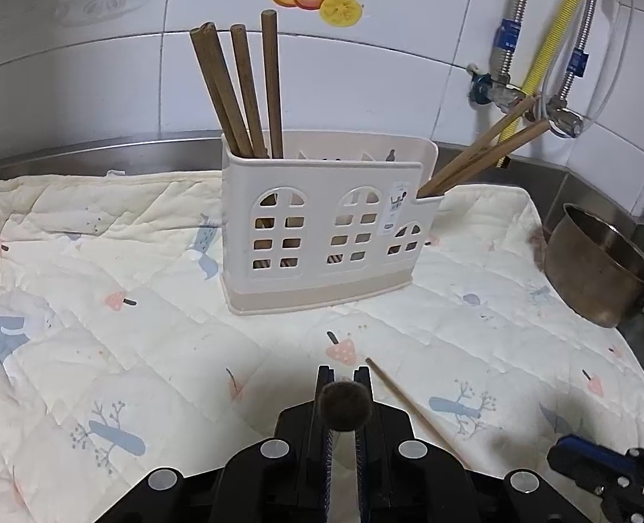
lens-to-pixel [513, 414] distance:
0.255 m
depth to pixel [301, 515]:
0.063 m
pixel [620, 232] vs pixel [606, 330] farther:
pixel [620, 232]
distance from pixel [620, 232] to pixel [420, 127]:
0.375 m
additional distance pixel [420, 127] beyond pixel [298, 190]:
0.182 m
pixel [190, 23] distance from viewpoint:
0.280 m
